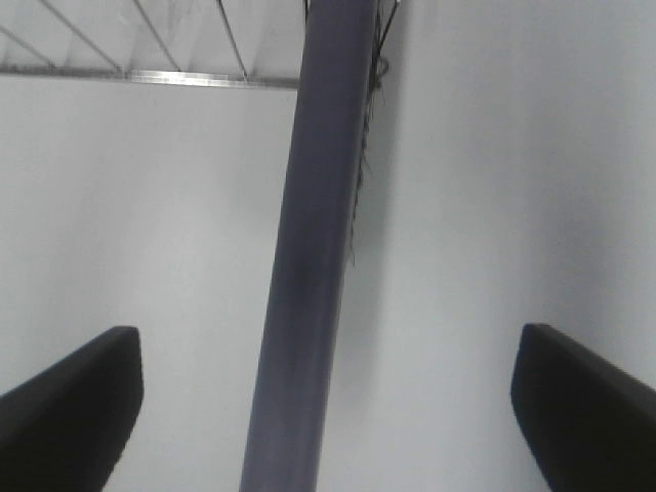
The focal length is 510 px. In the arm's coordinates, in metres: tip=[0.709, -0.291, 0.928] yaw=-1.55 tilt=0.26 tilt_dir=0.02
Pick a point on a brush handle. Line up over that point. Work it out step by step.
Brush handle: pixel (313, 265)
Where the gripper would land: (323, 285)
Error right in the image ≈ -0.004 m
Error up in the image ≈ 0.007 m
Image right, in the arm's axes = (cos(yaw), sin(yaw)) = (cos(-1.55), sin(-1.55)) = (0.021, -1.000)
Image up, in the arm's axes = (-sin(yaw), cos(yaw)) = (1.000, 0.021)
Move = error right · image right + error up · image up = -0.004 · (0.021, -1.000) + 0.007 · (1.000, 0.021) = (0.007, 0.004) m
Target = tip + move = (0.709, -0.291) + (0.007, 0.004) = (0.716, -0.287) m
Length of the move = √(0.007² + 0.004²) = 0.008 m
Lined up before the move (within 0.02 m)? 0.008 < 0.02, so yes
